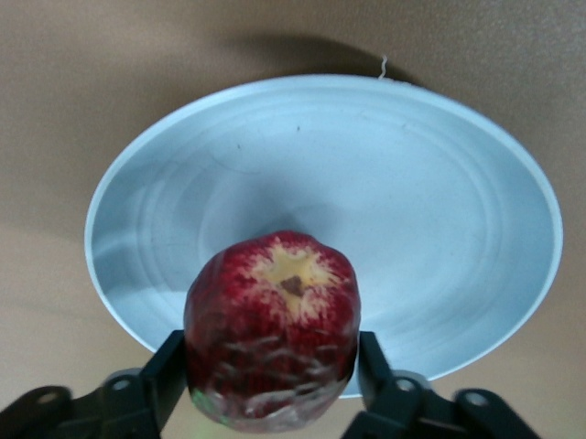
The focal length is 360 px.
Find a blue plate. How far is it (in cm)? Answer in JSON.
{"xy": [439, 210], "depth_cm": 15.1}
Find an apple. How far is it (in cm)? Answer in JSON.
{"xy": [272, 332], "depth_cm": 11.1}
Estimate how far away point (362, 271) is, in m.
0.178
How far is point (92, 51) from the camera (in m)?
0.118
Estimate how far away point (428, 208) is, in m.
0.150
